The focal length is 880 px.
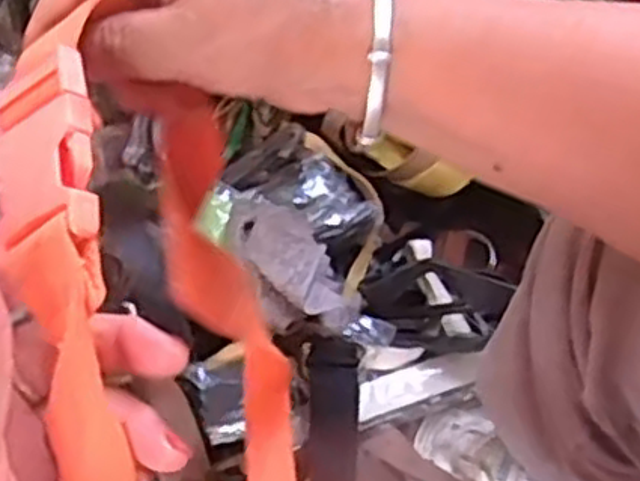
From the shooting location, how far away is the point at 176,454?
0.258 m

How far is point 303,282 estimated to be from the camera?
66.0 cm

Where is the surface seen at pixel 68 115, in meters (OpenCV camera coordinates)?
(-0.076, -0.038, 0.258)

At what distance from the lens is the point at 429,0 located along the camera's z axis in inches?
12.20

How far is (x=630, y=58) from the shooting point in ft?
1.017

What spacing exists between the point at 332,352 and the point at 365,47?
41.1 centimetres

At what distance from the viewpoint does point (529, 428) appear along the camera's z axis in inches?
24.41

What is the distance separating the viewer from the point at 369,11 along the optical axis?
30.3 cm

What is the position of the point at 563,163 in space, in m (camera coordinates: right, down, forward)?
(0.087, -0.028, 0.323)

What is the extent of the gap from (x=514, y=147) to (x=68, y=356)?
0.570 feet

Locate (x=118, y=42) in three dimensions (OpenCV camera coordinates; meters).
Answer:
(-0.069, -0.068, 0.293)

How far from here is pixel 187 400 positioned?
664mm

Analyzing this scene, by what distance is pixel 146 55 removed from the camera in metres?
0.294

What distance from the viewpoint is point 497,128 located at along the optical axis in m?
0.319
